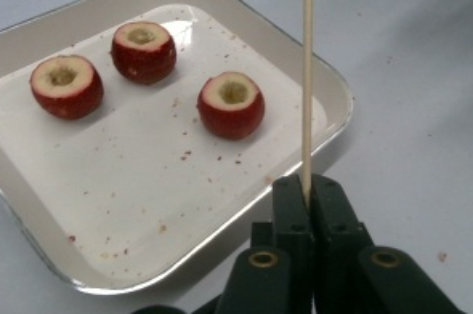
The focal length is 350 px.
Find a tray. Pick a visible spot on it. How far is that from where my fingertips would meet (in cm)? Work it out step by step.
Where the fingertips would meet: at (296, 207), depth ≈ 11.4 cm
Tray: at (122, 186), depth ≈ 15.1 cm
Ahead = object depth - fingertip depth = 15.1 - 11.4 = 3.7 cm
Right of the fingertips ≈ -7.2 cm
Down from the fingertips ≈ -0.7 cm
Total distance = √(ahead² + right² + down²) = √(3.7² + (-7.2)² + (-0.7)²) = 8.1 cm
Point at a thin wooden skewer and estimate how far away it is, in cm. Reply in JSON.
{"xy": [307, 188], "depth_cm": 9.4}
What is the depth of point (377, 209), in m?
0.161
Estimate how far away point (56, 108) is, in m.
0.152
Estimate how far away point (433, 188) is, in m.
0.169
